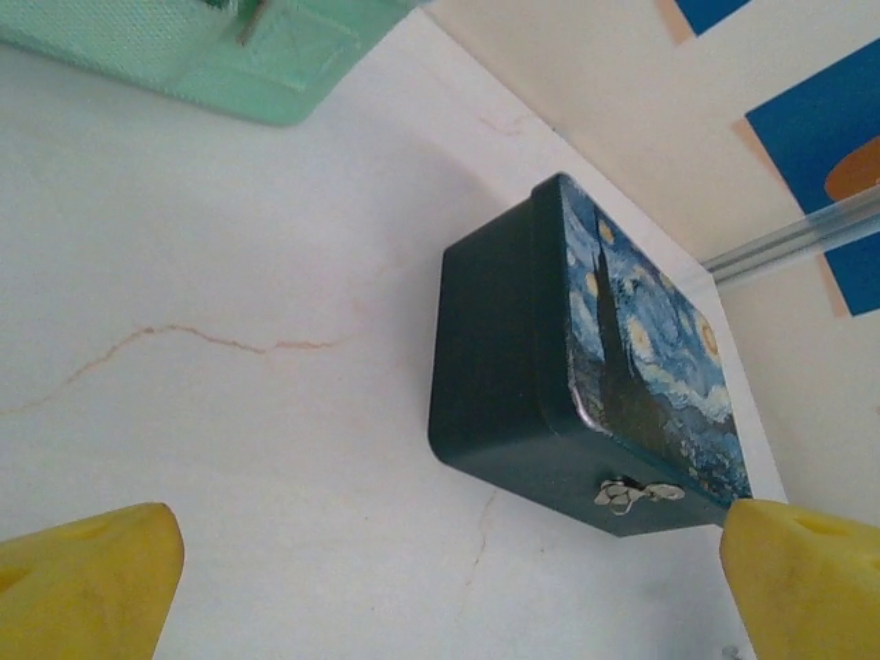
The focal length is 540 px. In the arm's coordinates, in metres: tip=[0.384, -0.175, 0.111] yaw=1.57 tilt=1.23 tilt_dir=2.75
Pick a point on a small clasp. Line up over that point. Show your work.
Small clasp: at (635, 492)
Going straight down, the gripper lands at: (202, 584)
Gap right in the image ≈ 0.163 m
Gap up in the image ≈ 0.049 m
Image right, in the arm's axes = (cos(yaw), sin(yaw)) = (cos(1.57), sin(1.57)) = (0.001, 1.000)
Image up, in the arm's axes = (-sin(yaw), cos(yaw)) = (-1.000, 0.001)
Move = gap right · image right + gap up · image up = 0.163 · (0.001, 1.000) + 0.049 · (-1.000, 0.001) = (-0.049, 0.163) m
Target = tip + move = (0.384, -0.175) + (-0.049, 0.163) = (0.335, -0.012) m
Length of the move = √((-0.049)² + 0.163²) = 0.170 m
Already lined up (within 0.02 m)? 0.170 ≥ 0.02, so no
